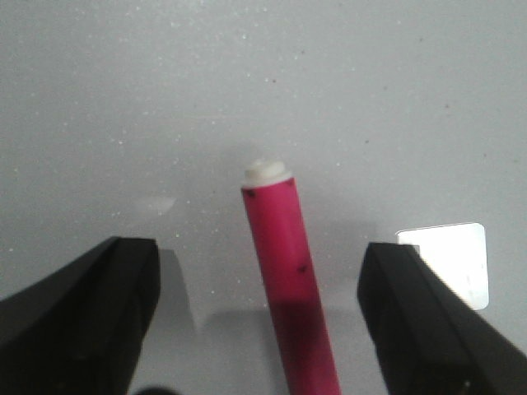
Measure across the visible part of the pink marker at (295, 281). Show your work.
Real size ~ 1.5 cm
Endpoints: (265, 289), (315, 277)
Size in pixels = sqrt((315 - 265)**2 + (289 - 277)**2) = 51 px
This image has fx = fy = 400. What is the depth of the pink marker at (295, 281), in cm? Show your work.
Distance = focal length * real size / size in pixels = 400 * 1.5 / 51 = 11.8 cm
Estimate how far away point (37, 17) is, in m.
0.122
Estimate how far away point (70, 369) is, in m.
0.071
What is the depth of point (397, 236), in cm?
12.9
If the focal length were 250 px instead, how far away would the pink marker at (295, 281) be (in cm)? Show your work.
Distance = focal length * real size / size in pixels = 250 * 1.5 / 51 = 7.4 cm
